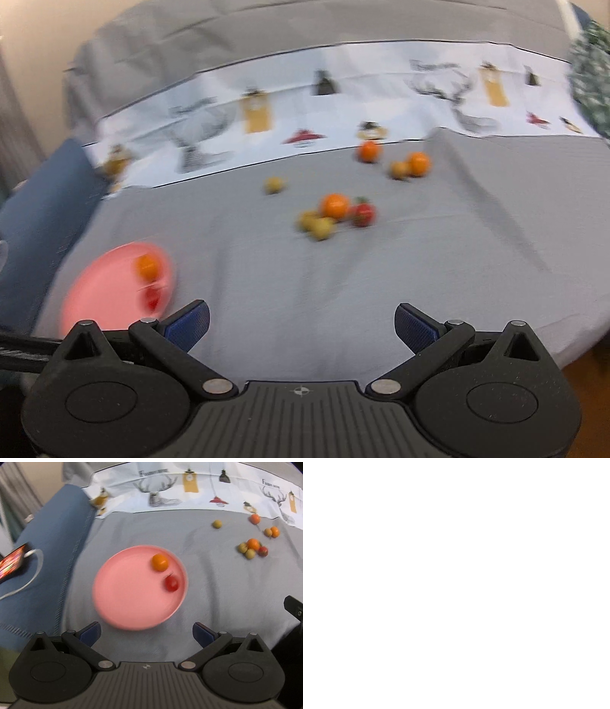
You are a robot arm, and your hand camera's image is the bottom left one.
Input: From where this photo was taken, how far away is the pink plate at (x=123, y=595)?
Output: Looks like 0.304 m.
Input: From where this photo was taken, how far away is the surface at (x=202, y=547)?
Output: Looks like 0.337 m.
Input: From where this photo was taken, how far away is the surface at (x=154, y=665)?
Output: Looks like 0.060 m.
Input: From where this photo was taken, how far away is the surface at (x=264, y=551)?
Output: Looks like 0.281 m.
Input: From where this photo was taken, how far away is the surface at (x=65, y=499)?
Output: Looks like 0.350 m.
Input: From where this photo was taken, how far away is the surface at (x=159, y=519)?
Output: Looks like 0.415 m.
